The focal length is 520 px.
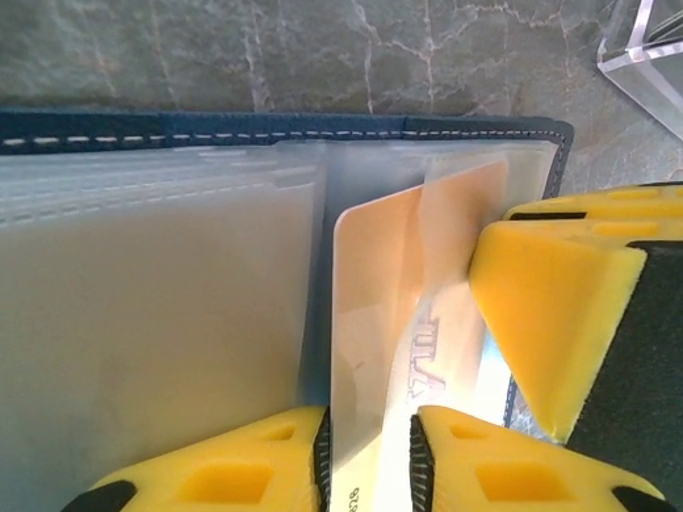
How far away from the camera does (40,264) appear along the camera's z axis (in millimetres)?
63

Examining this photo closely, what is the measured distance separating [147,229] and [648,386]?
0.074m

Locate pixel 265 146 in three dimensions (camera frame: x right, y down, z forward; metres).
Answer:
(-0.011, -0.016, 0.075)

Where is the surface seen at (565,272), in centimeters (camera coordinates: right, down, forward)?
(3.6, 0.3, 8.0)

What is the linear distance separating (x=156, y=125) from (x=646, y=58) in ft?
0.382

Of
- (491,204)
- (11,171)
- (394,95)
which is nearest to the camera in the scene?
(11,171)

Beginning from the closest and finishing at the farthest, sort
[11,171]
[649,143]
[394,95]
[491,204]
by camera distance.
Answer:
1. [11,171]
2. [394,95]
3. [491,204]
4. [649,143]

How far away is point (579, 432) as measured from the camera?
0.081 m

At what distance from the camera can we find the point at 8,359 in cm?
6.3

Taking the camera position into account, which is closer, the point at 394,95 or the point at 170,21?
the point at 170,21

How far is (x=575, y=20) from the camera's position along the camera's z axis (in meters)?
0.114

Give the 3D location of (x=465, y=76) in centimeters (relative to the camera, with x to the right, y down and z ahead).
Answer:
(2.4, -3.5, 9.9)

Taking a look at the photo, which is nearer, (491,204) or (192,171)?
(192,171)

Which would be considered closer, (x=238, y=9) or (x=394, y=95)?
(x=238, y=9)

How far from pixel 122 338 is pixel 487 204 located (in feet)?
0.248

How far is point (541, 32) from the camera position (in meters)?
0.108

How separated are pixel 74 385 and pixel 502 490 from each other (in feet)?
0.194

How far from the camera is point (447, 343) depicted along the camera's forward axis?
0.379 ft

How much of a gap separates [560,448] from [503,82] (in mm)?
73

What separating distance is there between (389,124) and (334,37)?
0.017m

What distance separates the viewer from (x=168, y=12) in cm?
6.4

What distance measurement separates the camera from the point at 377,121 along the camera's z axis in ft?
0.285

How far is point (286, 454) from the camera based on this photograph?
7.2cm
